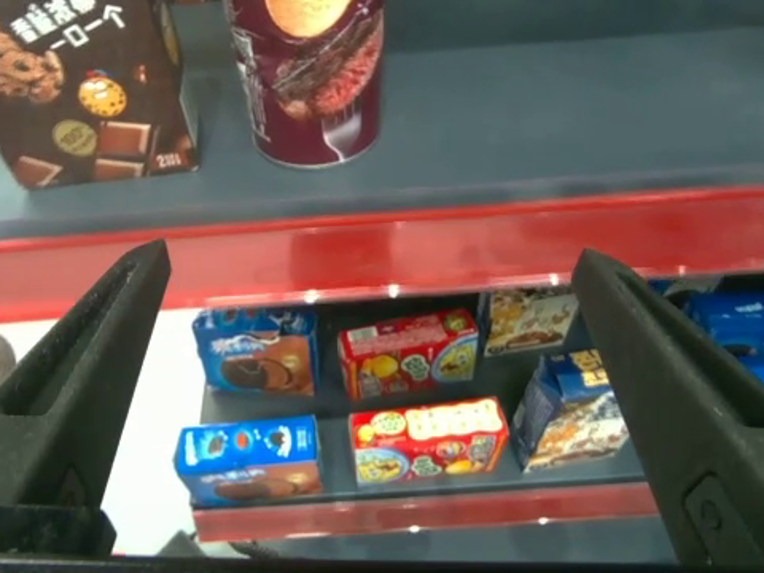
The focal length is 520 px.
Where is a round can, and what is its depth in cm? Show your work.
Pixel: (304, 96)
Endpoints: (242, 83), (379, 83)
Size in pixels = 379 - 242 = 137 px
Actual size: about 6.2 cm
Distance from the camera = focal length * actual size / size in pixels = 520 * 6.2 / 137 = 23.5 cm
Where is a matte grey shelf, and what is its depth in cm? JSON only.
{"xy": [538, 110], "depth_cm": 27.6}
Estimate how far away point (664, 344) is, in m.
0.095
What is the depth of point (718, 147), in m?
0.248
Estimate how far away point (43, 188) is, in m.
0.257
